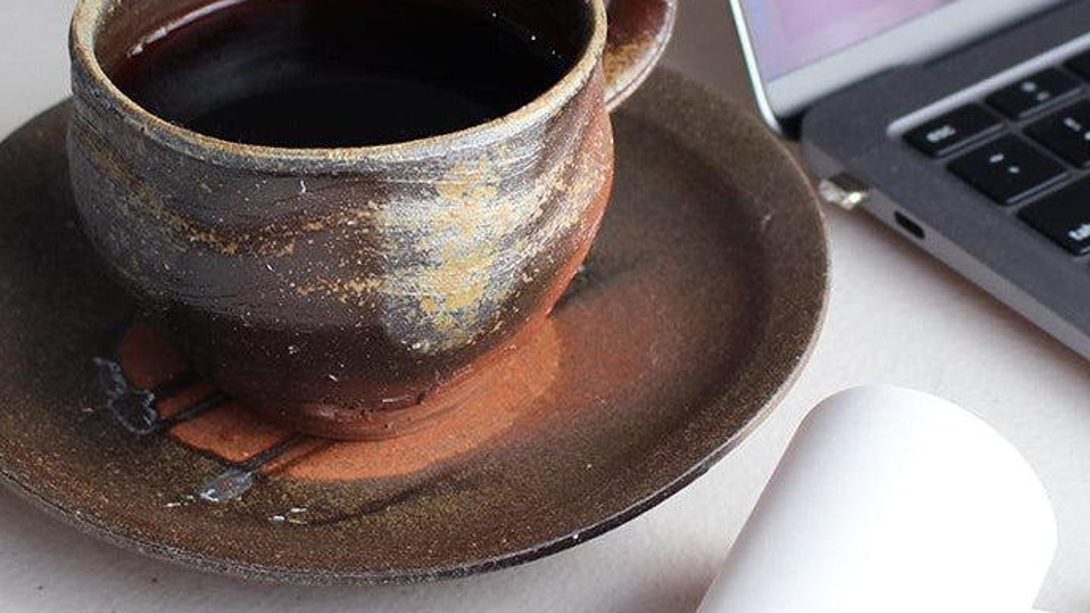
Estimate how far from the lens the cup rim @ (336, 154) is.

37.4 cm

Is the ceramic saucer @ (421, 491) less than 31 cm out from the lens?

No

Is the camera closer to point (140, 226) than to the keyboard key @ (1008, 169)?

Yes

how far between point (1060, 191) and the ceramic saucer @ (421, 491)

12.7 cm

